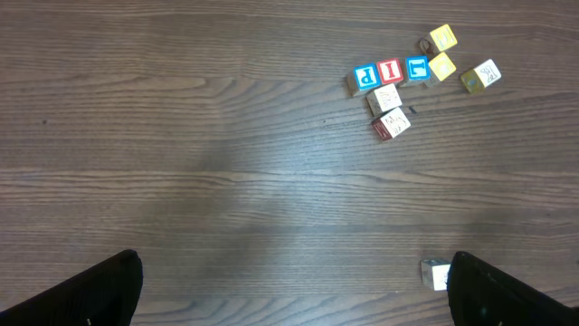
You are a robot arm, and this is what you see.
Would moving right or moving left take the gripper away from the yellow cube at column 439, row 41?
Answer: left
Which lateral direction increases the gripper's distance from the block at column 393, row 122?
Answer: left
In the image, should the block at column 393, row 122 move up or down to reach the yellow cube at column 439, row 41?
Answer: up
